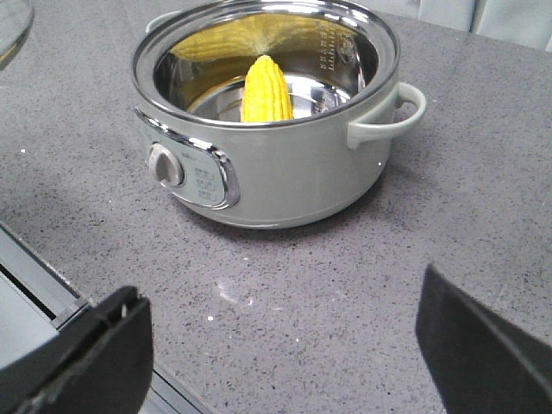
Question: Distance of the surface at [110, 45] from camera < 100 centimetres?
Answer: Yes

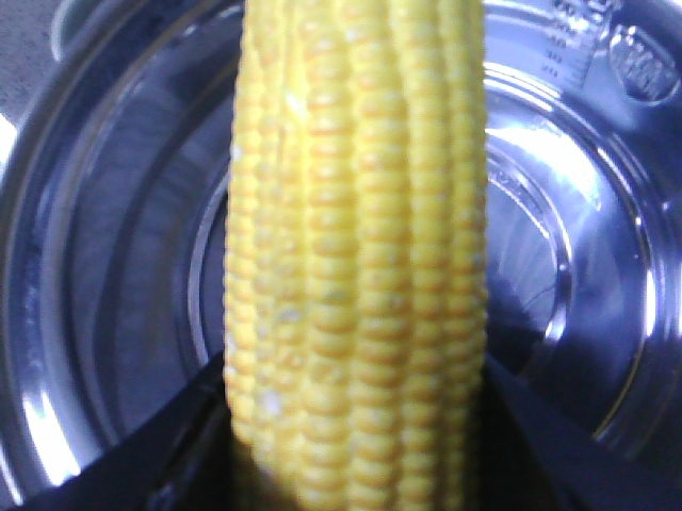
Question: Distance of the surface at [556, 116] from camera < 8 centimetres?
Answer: No

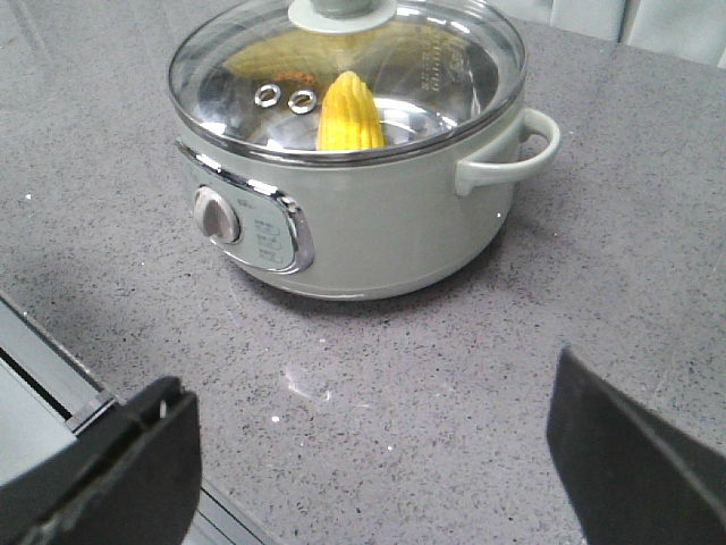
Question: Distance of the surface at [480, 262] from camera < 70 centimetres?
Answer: Yes

